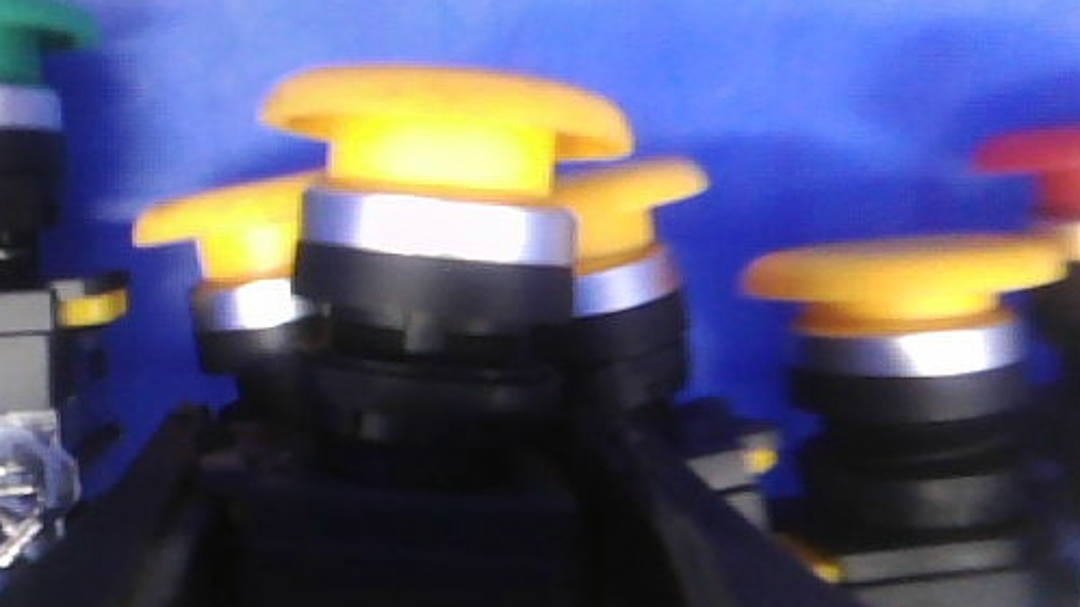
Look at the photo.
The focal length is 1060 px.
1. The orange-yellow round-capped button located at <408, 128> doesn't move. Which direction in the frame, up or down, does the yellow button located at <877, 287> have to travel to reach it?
up
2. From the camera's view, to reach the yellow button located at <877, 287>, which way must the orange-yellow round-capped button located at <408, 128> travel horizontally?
right
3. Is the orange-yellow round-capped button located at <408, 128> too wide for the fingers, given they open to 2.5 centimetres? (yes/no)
No.
